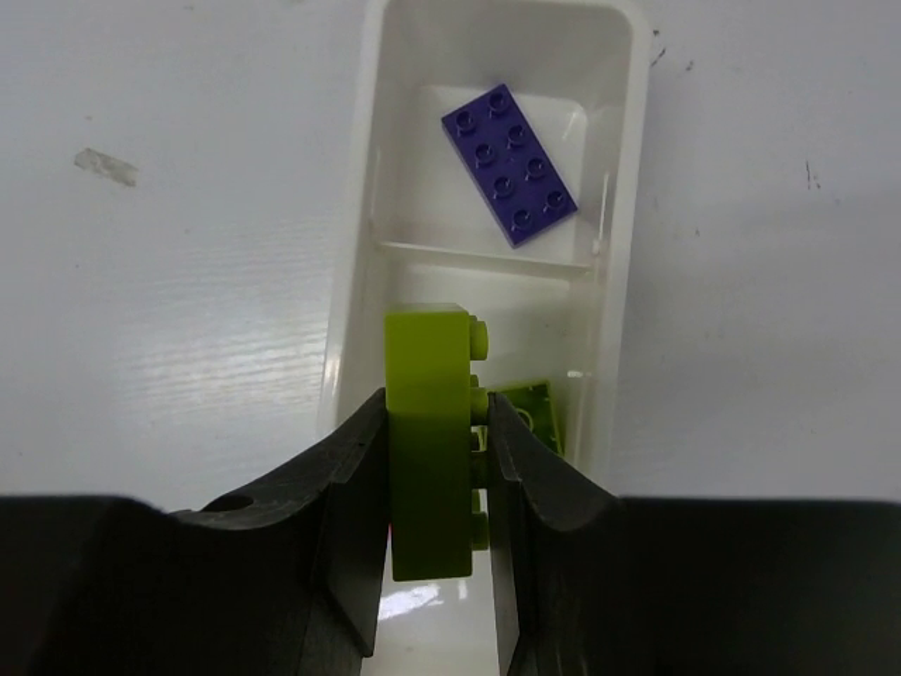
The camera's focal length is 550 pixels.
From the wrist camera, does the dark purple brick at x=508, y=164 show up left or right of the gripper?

For alignment with the dark purple brick at x=508, y=164, the direction of travel is right.

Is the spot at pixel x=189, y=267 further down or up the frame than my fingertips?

In the frame, the spot at pixel x=189, y=267 appears further up.

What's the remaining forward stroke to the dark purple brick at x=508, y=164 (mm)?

The fingertips would draw even with the dark purple brick at x=508, y=164 after a forward move of 126 millimeters.

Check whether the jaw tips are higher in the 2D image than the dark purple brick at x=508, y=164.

No.

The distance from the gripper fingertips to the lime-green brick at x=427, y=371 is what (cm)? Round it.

The straight-line distance between the gripper tips and the lime-green brick at x=427, y=371 is 3 centimeters.

